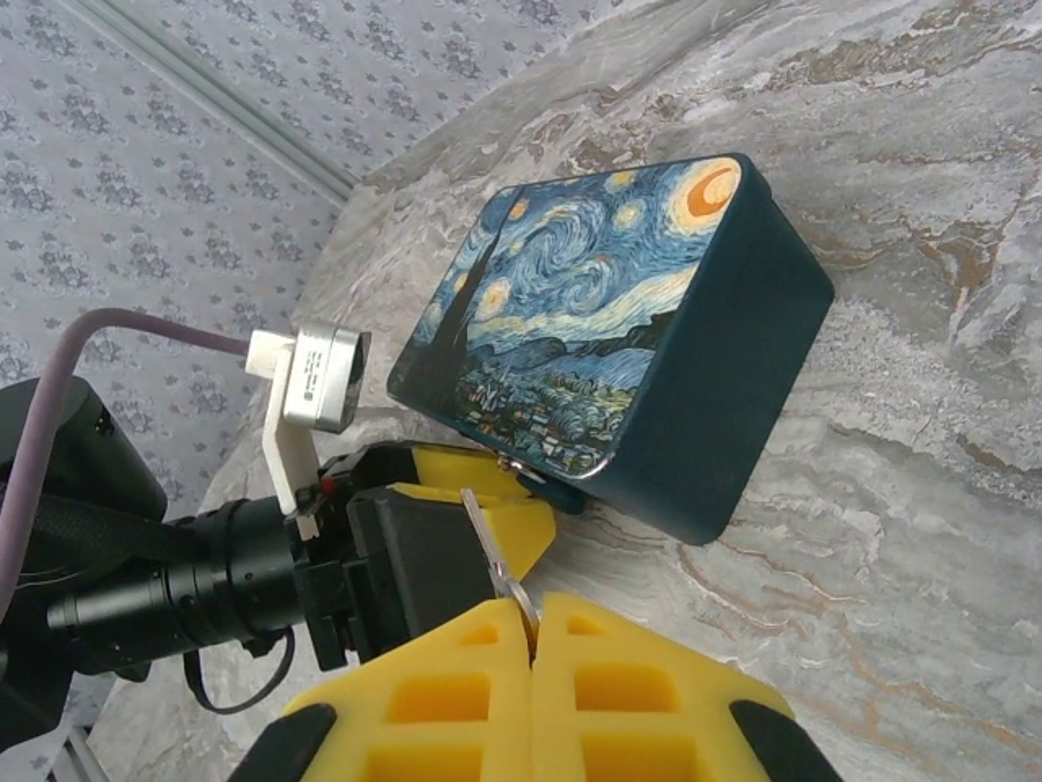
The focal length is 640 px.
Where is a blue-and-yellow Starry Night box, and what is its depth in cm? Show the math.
Location: (616, 329)
Endpoints: (546, 477), (696, 160)
Apparent size = √((696 − 546)² + (477 − 160)²) = 351 px
Actual size ≈ 12.4 cm
Distance = focal length × actual size ÷ apparent size = 640 × 12.4 ÷ 351 = 22.6 cm
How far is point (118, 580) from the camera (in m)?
0.22
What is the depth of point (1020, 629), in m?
0.17
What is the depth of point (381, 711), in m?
0.07
